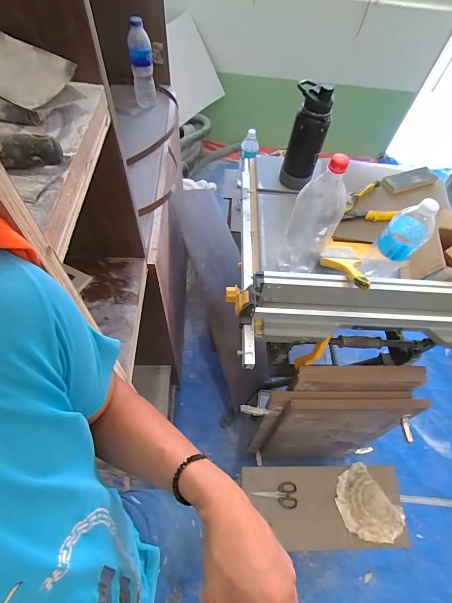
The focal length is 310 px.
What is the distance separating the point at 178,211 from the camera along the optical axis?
92.1 cm

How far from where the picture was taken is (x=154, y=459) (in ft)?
1.18

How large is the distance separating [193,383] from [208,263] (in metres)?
0.68

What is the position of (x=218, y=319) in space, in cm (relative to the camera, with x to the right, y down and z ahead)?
(-2.5, 6.2, 108.4)

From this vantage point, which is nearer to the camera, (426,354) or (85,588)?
(85,588)

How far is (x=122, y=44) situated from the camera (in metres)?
0.93

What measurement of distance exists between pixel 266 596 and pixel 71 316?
28.5 centimetres

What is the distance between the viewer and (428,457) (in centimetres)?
133.9

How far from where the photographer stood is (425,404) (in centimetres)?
83.3

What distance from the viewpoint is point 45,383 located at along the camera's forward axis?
0.23 metres

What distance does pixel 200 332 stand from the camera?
1.56 m

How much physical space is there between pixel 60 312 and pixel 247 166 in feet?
2.74

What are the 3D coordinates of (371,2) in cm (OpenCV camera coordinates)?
(71.7, -146.8, 151.1)

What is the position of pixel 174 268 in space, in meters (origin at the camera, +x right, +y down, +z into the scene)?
(-0.170, -0.108, 1.035)

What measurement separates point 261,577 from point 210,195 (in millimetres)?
1117

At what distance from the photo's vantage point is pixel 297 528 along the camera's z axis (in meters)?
0.83

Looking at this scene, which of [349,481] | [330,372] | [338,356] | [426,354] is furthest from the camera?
[426,354]

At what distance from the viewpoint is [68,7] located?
32.2 centimetres

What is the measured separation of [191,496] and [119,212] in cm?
47.6

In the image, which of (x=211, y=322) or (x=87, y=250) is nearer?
(x=87, y=250)

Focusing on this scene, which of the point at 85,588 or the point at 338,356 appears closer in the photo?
the point at 85,588

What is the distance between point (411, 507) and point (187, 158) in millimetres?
2078

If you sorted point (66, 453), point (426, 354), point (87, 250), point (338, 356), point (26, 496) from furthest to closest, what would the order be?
point (426, 354) > point (338, 356) > point (87, 250) > point (66, 453) > point (26, 496)
